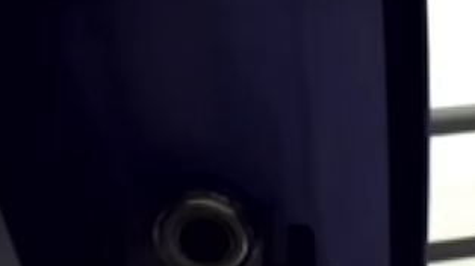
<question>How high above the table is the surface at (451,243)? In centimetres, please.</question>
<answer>0.0 centimeters</answer>
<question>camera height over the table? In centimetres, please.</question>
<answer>16.7 centimeters</answer>
